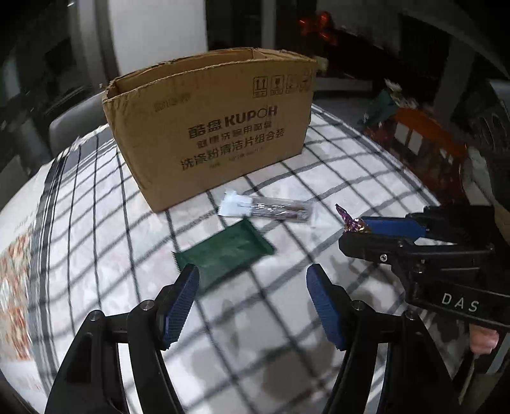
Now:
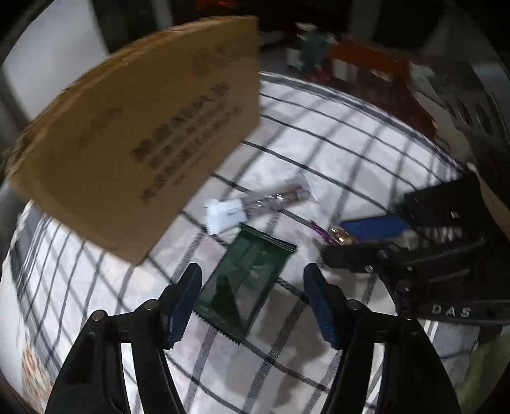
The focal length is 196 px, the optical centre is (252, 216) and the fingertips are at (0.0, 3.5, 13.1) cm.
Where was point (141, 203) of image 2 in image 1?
[180, 167]
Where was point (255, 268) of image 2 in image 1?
[235, 249]
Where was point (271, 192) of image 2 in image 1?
[279, 203]
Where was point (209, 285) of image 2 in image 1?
[196, 247]
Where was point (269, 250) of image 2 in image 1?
[254, 242]
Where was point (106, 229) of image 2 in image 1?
[147, 172]
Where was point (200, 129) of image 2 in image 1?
[244, 134]
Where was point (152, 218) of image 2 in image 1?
[183, 183]
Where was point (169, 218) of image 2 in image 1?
[196, 191]
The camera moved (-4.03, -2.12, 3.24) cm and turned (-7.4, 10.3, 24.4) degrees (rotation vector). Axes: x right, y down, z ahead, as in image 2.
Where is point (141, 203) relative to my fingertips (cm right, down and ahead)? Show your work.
Match in image 1: (180, 167)
Lens distortion: too large to triangulate
Depth ≈ 13.5 cm
Right of the camera ≈ -8.7 cm
Down from the camera ≈ -1.1 cm
From the fingertips = (right, down, depth) - fingertips = (-8.7, -1.1, 13.5) - (0.0, 3.5, 13.1) = (-8.7, -4.6, 0.4) cm
Between the fingers? no
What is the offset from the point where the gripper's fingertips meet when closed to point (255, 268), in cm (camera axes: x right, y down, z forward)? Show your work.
Match in image 1: (235, 249)
Lens distortion: small
Without the rotation = (235, 249) rotated by (7.4, -10.3, -24.4) degrees = (210, 236)
Disparity in x = 210 - 255 = -45 px
Pixels from centre = 210 - 252 = -42 px
Depth = (focal length * move right - pixels from centre * move ahead) / disparity = (196 * (-4.03) - (-42) * 3.24) / (-45) = (-789.88 - (-136.08)) / (-45) = -653.8 / (-45) = 14.5 cm
Right of the camera ≈ 0.2 cm
Down from the camera ≈ 4.0 cm
From the fingertips = (right, down, depth) - fingertips = (0.2, 4.0, 14.5) - (0.0, 3.5, 13.1) = (0.2, 0.5, 1.4) cm
Between the fingers? maybe
